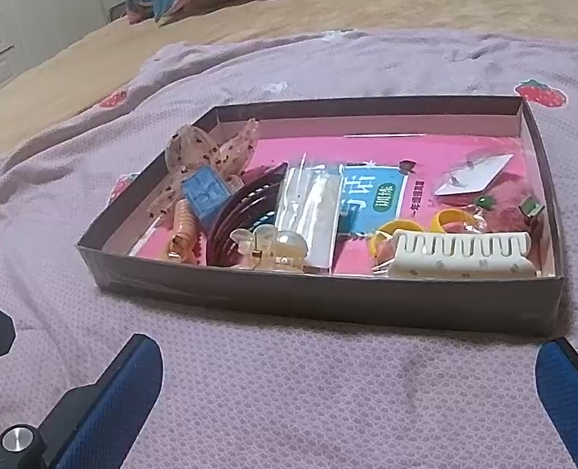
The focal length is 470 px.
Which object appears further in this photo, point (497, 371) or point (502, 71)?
point (502, 71)

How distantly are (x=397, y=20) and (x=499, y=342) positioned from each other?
28.28 inches

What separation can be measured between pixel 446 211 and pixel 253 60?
1.550 feet

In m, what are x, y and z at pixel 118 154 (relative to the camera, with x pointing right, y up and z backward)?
(-0.191, 0.086, -0.486)

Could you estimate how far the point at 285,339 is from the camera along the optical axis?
24.8 centimetres

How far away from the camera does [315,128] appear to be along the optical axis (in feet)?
1.415

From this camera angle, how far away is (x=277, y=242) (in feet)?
0.869

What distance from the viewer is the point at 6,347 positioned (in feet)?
0.511

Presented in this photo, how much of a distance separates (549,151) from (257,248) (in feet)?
0.807

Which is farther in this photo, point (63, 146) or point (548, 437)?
point (63, 146)

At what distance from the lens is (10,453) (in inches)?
2.61

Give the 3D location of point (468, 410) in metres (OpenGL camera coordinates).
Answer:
(0.080, -0.082, -0.190)

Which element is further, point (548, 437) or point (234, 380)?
point (234, 380)

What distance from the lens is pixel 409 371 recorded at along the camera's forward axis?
0.702 ft

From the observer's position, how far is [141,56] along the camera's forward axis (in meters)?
0.976

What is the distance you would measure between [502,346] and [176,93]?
0.537 meters

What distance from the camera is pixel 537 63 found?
1.566 ft

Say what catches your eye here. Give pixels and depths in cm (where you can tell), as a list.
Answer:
- dark hair clip [248,212]: 32.0 cm
- clear packet [312,208]
- shallow dark cardboard tray [323,303]: 24.1 cm
- blue box [206,193]: 33.0 cm
